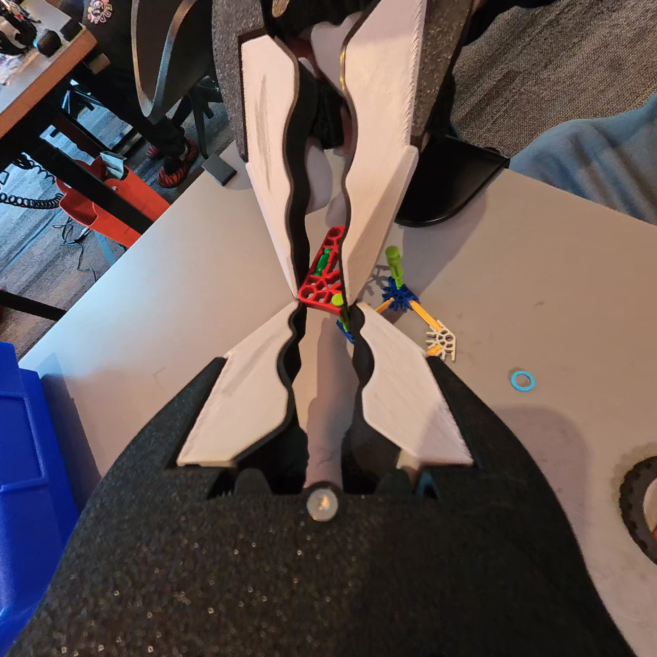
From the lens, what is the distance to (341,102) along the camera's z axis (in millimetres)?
133

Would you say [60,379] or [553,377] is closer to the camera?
[553,377]

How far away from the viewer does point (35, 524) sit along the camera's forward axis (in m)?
0.152

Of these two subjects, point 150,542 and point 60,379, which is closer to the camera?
point 150,542

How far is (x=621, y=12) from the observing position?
99.8cm

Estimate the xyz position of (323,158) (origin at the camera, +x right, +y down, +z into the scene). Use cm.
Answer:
(-0.3, -9.2, 14.8)

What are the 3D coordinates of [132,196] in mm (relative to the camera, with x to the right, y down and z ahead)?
(-905, -610, 1275)

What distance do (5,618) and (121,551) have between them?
15.4 centimetres

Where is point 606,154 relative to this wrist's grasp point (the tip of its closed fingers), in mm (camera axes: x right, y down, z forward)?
(301, -173, 148)

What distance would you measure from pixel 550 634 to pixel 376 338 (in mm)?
76

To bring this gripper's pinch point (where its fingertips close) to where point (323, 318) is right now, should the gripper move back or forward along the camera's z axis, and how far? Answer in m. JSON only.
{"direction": "forward", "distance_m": 0.026}

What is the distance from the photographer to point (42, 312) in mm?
1013

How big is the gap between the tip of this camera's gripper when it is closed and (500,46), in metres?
1.664

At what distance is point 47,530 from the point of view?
153 mm

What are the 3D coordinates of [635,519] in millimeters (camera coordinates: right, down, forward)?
(113, 70, 101)

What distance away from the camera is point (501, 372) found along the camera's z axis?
13.6cm

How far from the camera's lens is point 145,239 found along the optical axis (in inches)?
10.47

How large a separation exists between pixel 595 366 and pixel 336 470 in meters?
0.131

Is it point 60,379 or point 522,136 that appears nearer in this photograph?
point 60,379

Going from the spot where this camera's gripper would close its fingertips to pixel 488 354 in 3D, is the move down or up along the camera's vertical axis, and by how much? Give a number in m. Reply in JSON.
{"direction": "down", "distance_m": 0.029}

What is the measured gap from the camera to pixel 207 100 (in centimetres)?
143.5

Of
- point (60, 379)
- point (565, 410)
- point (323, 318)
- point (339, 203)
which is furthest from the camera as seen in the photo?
point (60, 379)

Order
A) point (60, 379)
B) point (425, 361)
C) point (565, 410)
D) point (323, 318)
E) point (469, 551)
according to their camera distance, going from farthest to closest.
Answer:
point (60, 379)
point (323, 318)
point (565, 410)
point (425, 361)
point (469, 551)

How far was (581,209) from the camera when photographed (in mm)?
147

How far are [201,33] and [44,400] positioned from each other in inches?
11.45

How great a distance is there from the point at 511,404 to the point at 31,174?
3573 mm

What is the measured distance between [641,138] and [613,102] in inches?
40.04
